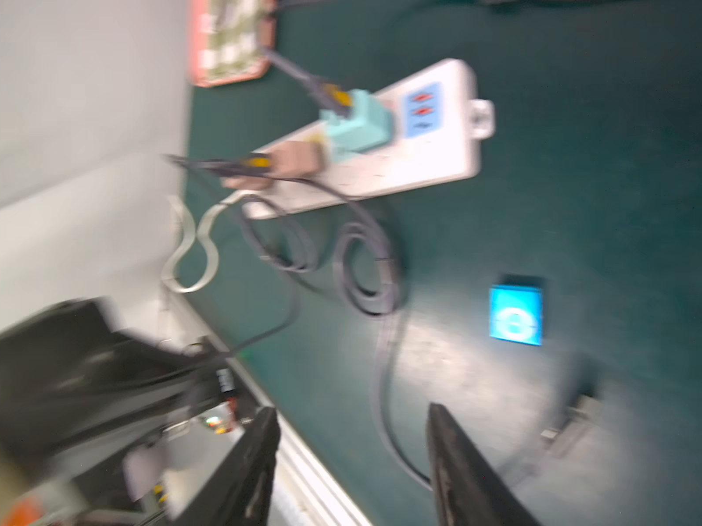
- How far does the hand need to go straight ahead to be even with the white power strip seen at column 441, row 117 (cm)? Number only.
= 18.5
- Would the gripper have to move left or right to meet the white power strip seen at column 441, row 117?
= right
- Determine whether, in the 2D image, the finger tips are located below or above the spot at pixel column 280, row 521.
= above
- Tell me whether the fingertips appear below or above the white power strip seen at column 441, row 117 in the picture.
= below
